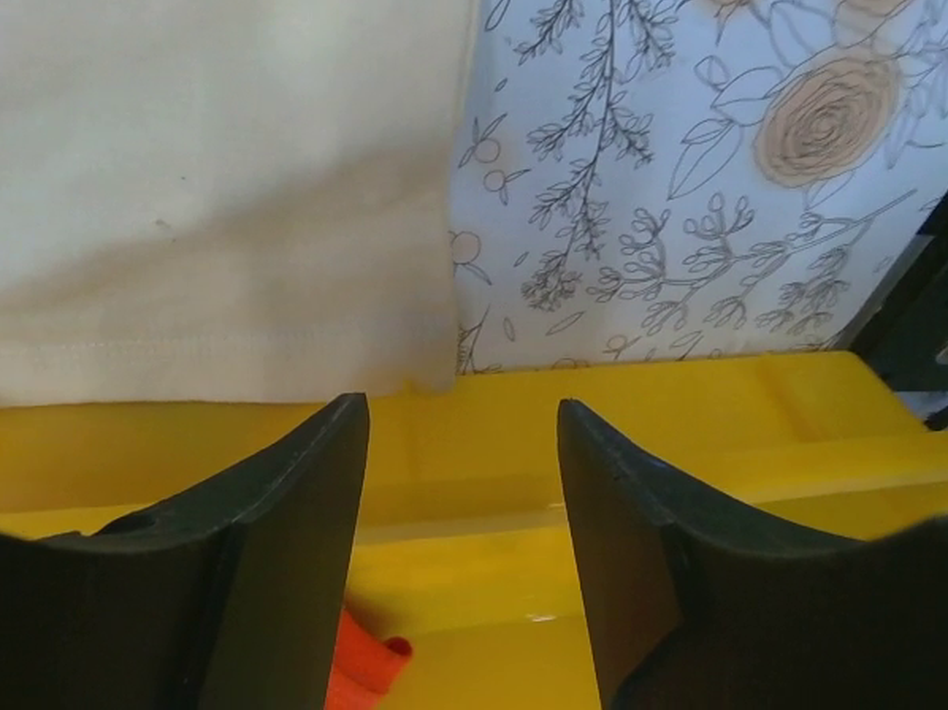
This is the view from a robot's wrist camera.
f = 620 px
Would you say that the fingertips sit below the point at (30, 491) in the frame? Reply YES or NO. NO
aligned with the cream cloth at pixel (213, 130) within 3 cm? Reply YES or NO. NO
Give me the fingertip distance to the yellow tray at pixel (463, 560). 18.0 cm
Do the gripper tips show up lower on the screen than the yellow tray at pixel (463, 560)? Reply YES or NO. NO
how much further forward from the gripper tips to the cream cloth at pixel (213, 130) 4.6 cm
